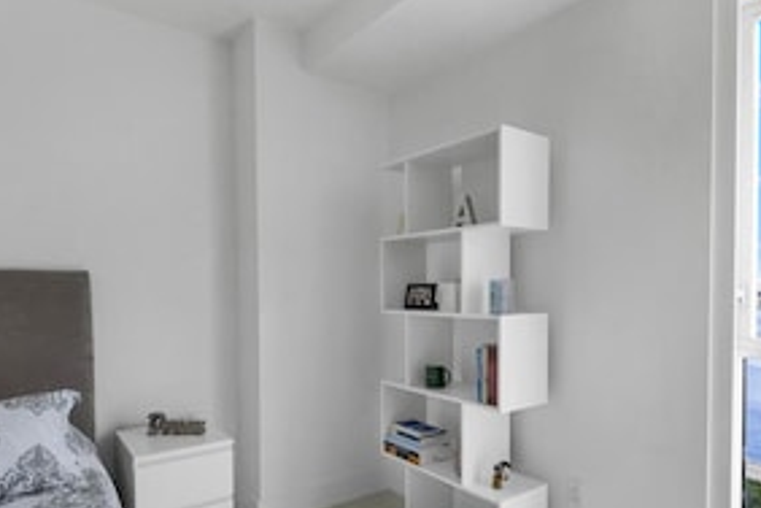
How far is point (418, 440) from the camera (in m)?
2.686
